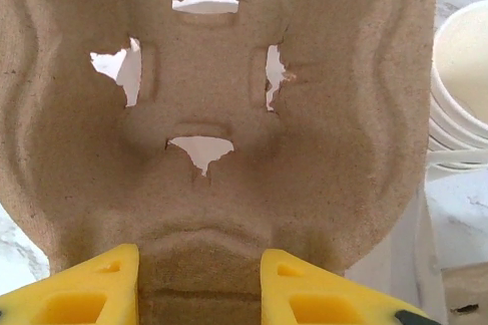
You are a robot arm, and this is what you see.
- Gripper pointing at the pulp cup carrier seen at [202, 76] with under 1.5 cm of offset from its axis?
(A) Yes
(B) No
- B
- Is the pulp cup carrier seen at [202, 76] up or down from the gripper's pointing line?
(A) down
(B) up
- B
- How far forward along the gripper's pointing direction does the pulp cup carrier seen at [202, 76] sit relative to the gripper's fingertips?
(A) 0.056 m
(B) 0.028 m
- A
